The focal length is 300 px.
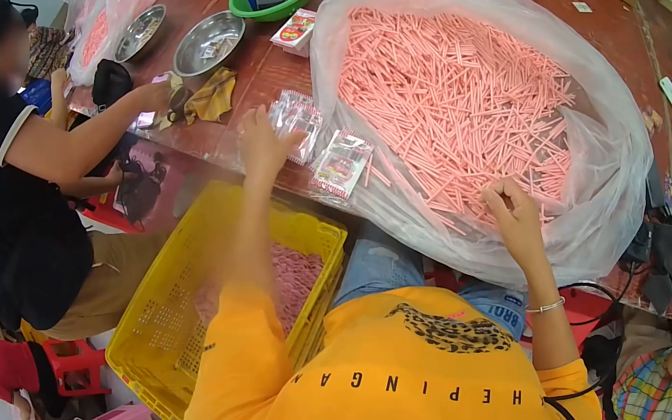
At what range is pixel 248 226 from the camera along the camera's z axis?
1.332 ft

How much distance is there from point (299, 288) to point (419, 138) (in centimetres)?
53.0

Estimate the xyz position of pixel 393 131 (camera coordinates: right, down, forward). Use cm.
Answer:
(9.6, -13.3, 48.4)

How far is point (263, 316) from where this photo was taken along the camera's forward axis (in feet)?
1.174

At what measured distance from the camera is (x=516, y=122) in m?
0.442

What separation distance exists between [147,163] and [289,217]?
1.983ft

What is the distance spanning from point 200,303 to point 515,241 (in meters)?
0.844

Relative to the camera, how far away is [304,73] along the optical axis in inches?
22.09

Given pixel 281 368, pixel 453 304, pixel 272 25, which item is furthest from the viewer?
pixel 272 25

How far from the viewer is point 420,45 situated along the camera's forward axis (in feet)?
1.459

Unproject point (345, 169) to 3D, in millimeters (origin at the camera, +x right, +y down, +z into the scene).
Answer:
(16, -67, 495)

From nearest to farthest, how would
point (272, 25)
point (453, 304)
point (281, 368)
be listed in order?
1. point (281, 368)
2. point (453, 304)
3. point (272, 25)

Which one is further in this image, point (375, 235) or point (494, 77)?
point (375, 235)

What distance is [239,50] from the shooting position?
618 millimetres

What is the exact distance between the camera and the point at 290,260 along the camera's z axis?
2.744 feet

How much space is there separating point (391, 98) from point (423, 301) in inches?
13.53

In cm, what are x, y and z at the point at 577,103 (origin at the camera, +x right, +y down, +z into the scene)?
(47.6, -21.1, 41.6)

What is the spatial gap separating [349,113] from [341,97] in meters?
0.033

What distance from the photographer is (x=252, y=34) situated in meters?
0.626

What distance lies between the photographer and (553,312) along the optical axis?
295 mm

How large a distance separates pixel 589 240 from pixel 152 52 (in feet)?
3.916

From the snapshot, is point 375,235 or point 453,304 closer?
point 453,304
